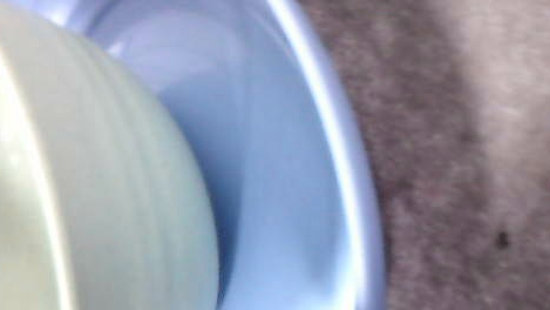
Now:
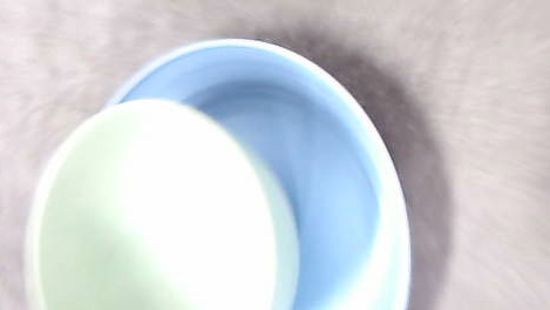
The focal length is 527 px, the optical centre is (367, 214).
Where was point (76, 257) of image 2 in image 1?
out of view
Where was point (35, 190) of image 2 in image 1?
out of view
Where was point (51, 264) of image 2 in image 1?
out of view
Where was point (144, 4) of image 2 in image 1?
out of view
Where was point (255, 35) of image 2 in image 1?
out of view
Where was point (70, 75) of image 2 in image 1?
out of view
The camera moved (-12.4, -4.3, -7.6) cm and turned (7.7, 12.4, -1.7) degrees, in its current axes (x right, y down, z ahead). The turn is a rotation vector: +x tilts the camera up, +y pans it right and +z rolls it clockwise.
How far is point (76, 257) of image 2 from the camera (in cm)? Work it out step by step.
Same point in image 1: out of view, so can't triangulate
Estimated depth ≈ 25.9 cm
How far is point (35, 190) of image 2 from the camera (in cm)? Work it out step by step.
Same point in image 1: out of view, so can't triangulate
Estimated depth ≈ 33.7 cm
